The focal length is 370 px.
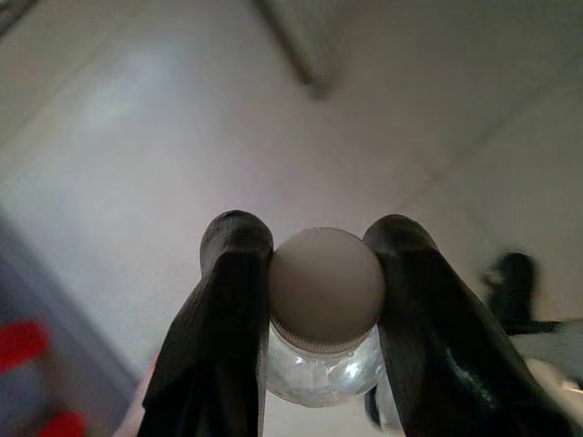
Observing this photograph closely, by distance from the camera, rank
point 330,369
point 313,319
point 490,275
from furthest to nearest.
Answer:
point 490,275, point 330,369, point 313,319

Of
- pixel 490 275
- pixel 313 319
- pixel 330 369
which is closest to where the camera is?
pixel 313 319

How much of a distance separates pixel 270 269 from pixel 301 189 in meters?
0.560

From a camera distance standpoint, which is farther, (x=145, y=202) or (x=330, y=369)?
(x=145, y=202)

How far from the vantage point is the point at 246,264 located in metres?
0.072

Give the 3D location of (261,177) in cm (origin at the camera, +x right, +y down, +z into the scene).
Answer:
(-5.9, -6.8, 64.9)

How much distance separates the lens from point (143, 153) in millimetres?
687

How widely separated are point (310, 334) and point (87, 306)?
2.492ft

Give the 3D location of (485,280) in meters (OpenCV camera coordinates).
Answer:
(0.319, 0.108, 0.615)

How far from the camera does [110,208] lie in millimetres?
695

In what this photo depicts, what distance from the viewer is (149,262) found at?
68.3 cm

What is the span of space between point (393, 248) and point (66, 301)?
2.649 ft

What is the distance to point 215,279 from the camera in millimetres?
67

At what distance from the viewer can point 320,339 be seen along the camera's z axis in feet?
0.249

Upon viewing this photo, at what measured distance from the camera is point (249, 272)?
70 millimetres

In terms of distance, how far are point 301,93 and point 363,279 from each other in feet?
1.954

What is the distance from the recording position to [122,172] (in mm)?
694

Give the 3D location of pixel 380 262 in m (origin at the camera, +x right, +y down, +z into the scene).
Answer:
(0.019, 0.010, 0.084)

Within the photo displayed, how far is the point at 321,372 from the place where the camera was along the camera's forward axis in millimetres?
101

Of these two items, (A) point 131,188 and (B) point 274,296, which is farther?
(A) point 131,188

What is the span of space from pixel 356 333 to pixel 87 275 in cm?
75.2

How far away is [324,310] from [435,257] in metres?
0.025

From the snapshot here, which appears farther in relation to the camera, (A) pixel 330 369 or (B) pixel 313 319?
(A) pixel 330 369
